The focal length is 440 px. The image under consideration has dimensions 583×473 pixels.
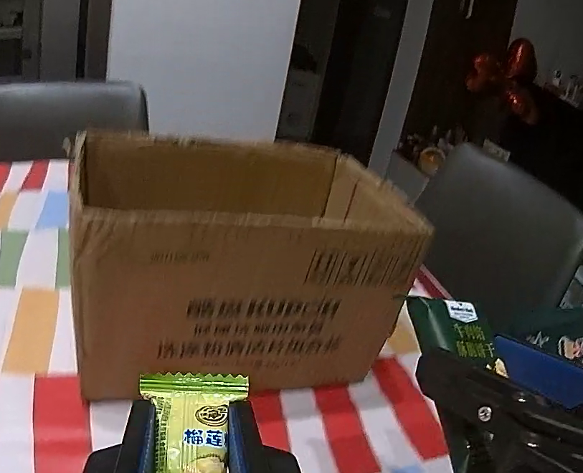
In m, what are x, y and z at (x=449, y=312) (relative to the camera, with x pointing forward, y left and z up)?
(0.182, -0.070, -0.030)

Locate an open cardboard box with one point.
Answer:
(231, 274)

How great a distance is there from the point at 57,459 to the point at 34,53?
1562 mm

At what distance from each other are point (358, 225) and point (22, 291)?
301 mm

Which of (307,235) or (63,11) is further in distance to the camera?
(63,11)

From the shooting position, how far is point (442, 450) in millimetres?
317

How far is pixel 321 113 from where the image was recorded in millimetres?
3630

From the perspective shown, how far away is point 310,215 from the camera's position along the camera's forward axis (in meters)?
0.42

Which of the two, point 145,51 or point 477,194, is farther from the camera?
point 145,51

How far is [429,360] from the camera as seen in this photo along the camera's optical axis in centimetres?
15.4

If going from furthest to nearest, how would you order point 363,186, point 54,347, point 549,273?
point 549,273 > point 363,186 > point 54,347

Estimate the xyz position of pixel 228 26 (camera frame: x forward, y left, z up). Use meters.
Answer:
(1.295, 0.166, 0.679)

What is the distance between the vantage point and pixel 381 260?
28.3 cm

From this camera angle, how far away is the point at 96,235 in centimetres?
20.6

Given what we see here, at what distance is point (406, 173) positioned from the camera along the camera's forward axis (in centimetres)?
249.8

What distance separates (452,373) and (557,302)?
69.6cm

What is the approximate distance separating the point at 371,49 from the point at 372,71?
7.21 inches

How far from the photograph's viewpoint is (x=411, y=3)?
2445mm

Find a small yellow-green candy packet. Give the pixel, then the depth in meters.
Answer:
(194, 446), 0.100 meters
